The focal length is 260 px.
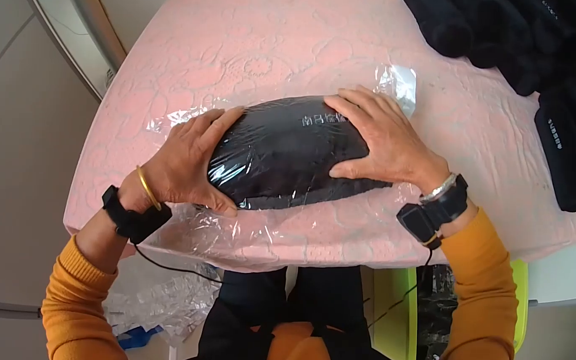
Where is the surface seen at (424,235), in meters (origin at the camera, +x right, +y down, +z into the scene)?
(0.175, 0.071, 0.292)

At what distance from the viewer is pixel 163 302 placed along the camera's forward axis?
2.756ft

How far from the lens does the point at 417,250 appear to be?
0.354 m

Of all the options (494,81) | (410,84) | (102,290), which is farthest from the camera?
(494,81)

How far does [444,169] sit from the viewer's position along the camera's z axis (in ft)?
0.913

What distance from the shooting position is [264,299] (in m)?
0.478

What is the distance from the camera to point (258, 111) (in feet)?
1.055

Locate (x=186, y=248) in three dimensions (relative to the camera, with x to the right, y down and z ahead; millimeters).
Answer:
(-139, 95, 328)

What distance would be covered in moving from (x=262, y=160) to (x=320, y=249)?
0.152 meters

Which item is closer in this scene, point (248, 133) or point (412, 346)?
point (248, 133)

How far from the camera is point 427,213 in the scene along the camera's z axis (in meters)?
0.289

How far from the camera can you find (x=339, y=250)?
354 mm

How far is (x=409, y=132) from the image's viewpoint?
0.298 m

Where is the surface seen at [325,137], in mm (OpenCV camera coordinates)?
(45, -51, 306)

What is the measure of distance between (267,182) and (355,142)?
0.120 m

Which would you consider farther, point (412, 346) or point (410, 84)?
point (412, 346)

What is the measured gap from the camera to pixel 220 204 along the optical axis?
30.5 cm

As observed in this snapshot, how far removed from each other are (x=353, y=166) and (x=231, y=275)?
383 millimetres

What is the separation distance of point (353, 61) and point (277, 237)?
0.391 m

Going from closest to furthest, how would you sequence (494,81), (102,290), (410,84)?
(102,290) < (410,84) < (494,81)

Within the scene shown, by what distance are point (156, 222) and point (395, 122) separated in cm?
33.1

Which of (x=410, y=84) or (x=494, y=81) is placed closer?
(x=410, y=84)

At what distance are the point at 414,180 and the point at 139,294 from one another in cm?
101.6
